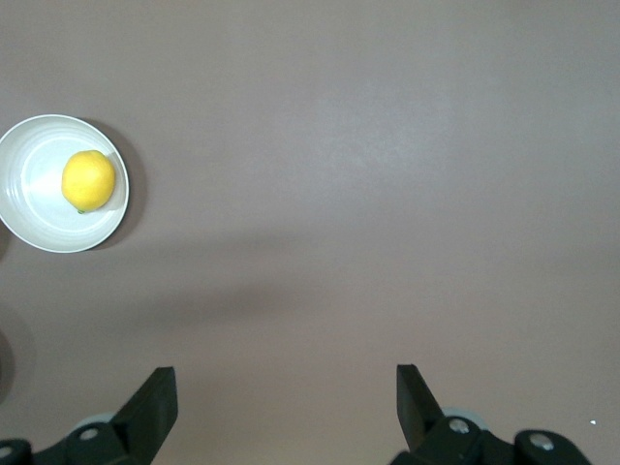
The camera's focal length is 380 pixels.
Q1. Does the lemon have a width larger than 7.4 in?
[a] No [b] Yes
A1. a

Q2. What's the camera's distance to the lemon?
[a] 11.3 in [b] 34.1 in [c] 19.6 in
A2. c

